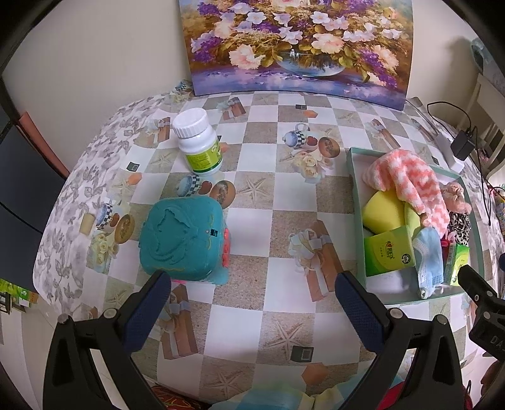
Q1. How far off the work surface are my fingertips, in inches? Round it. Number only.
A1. 4

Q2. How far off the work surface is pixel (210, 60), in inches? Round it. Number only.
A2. 4

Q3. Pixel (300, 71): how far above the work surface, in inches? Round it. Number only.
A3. 2

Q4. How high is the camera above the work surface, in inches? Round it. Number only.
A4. 9

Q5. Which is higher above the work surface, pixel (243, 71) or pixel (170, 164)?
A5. pixel (243, 71)

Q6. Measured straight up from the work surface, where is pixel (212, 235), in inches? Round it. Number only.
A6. 3

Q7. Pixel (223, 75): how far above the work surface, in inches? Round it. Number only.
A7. 2

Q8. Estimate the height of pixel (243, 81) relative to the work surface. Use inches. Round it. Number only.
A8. 1

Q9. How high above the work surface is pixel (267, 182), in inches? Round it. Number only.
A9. 0

